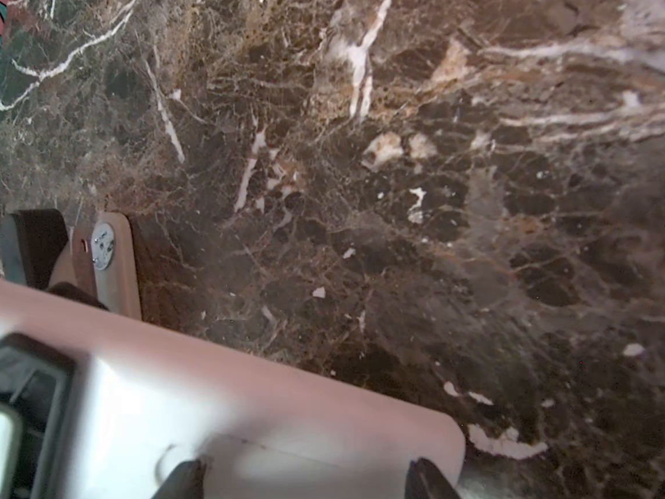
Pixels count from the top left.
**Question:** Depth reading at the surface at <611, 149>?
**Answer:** 0.119 m.

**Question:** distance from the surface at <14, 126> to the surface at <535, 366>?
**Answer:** 0.468 m.

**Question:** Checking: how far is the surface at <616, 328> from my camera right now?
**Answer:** 0.113 m.

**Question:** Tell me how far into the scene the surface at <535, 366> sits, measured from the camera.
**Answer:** 0.121 m.

